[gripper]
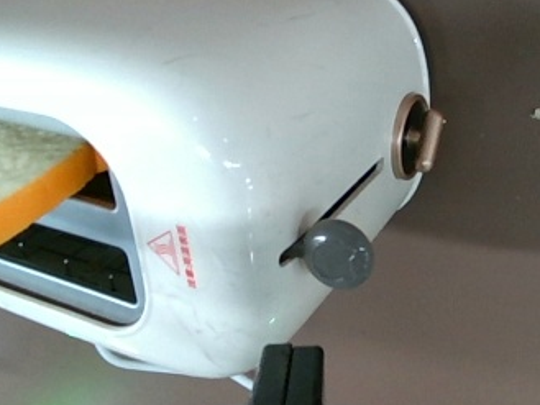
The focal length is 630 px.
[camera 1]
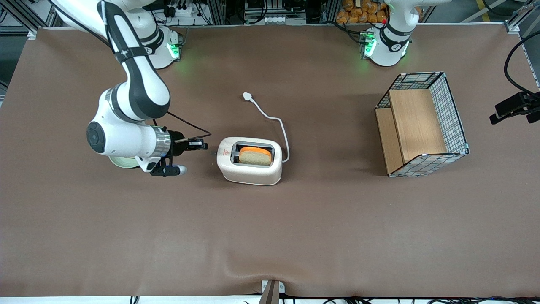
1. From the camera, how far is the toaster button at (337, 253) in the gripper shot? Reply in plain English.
19.9 cm or so.
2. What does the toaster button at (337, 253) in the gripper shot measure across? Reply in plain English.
About 2.6 cm.
